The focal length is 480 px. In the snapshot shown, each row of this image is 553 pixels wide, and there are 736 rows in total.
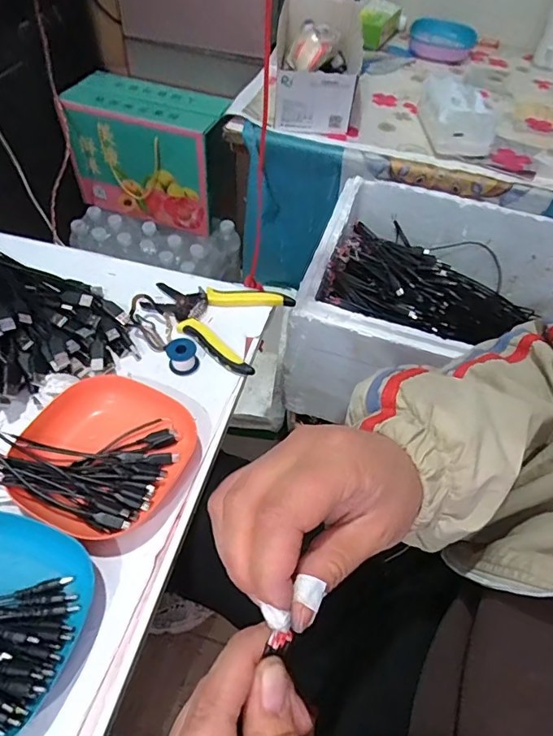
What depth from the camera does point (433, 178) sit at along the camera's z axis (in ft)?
2.412

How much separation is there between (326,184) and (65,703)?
2.439ft

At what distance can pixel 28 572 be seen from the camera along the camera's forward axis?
14.25 inches

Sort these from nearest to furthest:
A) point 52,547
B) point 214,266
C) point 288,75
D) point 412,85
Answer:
point 52,547 < point 288,75 < point 412,85 < point 214,266

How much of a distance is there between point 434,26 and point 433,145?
1.265 ft

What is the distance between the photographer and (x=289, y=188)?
814 millimetres

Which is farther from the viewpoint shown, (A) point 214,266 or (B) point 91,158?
(A) point 214,266

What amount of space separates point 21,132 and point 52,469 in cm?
82.1

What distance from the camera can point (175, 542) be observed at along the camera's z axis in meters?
0.384

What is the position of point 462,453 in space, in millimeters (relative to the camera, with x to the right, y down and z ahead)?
(97, 45, 248)

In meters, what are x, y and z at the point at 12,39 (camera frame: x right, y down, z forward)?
(-0.461, -0.575, 0.831)

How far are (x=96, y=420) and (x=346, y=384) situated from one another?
34.3cm

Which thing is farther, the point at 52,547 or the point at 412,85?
the point at 412,85

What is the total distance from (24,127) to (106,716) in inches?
39.31

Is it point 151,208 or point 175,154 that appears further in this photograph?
point 151,208

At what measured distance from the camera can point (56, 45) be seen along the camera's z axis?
2.915 feet

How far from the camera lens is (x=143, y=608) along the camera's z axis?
13.93 inches

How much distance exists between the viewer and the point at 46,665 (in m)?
0.317

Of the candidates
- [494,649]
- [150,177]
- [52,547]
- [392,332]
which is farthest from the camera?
[150,177]

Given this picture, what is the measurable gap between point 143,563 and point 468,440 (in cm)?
26.4

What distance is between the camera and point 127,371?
488 millimetres

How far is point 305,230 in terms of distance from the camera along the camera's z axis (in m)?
0.876

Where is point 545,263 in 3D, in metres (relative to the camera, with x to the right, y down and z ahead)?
(0.435, -0.169, 0.770)
